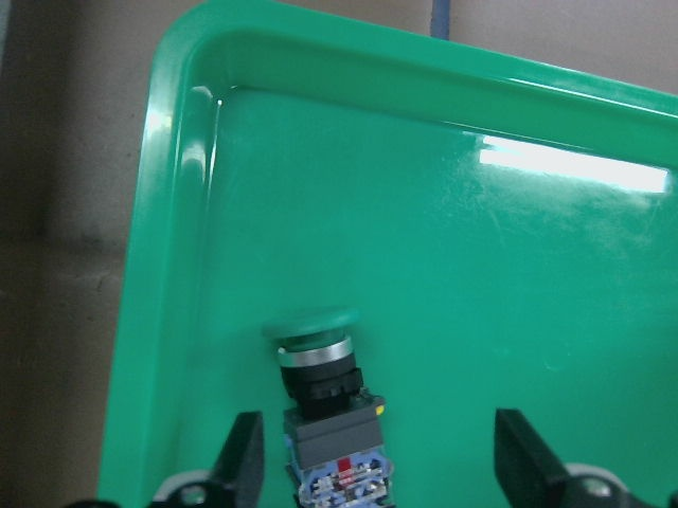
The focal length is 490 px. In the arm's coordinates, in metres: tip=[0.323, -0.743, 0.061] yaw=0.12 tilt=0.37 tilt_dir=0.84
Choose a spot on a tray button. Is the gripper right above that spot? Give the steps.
Tray button: at (323, 397)
Where the gripper would land: (353, 419)
Gap right in the picture ≈ -0.011 m
Gap up in the picture ≈ 0.008 m
Picture right, in the arm's axes = (cos(yaw), sin(yaw)) = (cos(0.12), sin(0.12)) = (0.993, 0.120)
Picture up, in the arm's axes = (-sin(yaw), cos(yaw)) = (-0.120, 0.993)
Move = gap right × picture right + gap up × picture up = -0.011 × (0.993, 0.120) + 0.008 × (-0.120, 0.993) = (-0.012, 0.007) m
Goal = tip + move = (0.323, -0.743) + (-0.012, 0.007) = (0.311, -0.736) m
Length of the move = √((-0.012)² + 0.007²) = 0.014 m
Lined up (within 0.02 m)? 0.014 < 0.02, so yes
